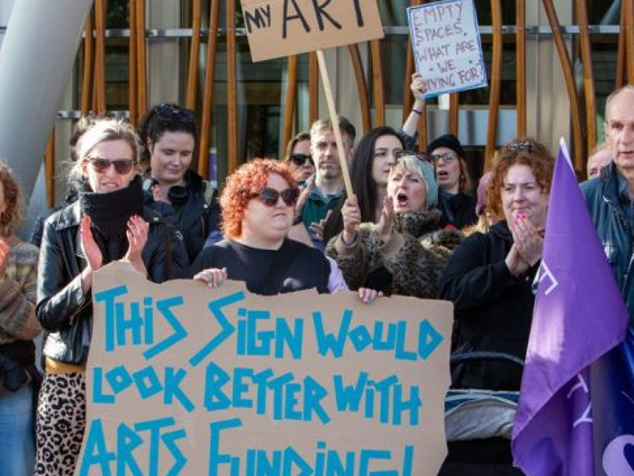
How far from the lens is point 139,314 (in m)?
5.22

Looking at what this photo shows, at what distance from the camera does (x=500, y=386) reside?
5529 mm

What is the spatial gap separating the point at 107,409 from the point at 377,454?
2.97 feet

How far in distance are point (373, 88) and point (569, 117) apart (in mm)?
1647

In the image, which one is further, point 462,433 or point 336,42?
point 336,42

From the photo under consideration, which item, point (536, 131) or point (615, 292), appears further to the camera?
point (536, 131)

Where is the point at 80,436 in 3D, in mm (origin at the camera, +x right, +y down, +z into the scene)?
(-855, 717, 5610)

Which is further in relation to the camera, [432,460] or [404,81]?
[404,81]

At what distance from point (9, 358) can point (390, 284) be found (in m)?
1.48

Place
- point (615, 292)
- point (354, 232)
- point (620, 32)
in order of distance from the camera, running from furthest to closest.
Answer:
point (620, 32), point (354, 232), point (615, 292)

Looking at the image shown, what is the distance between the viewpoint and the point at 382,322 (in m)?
5.17

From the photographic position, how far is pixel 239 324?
5.18 meters

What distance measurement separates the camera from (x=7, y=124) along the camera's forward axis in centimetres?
733

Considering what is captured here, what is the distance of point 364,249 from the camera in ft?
19.9

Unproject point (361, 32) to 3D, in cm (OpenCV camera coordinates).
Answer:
(18, -85, 650)

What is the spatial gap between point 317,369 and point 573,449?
864 mm

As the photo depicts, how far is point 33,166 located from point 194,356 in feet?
8.38

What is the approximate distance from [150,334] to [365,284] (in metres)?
1.11

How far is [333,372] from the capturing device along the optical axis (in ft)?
17.0

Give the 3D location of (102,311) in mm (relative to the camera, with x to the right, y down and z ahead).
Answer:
(-719, 248, 5209)

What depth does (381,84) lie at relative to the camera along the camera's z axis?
42.0 ft

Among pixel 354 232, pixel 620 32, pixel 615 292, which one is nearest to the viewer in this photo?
pixel 615 292

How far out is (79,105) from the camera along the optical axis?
13.7m
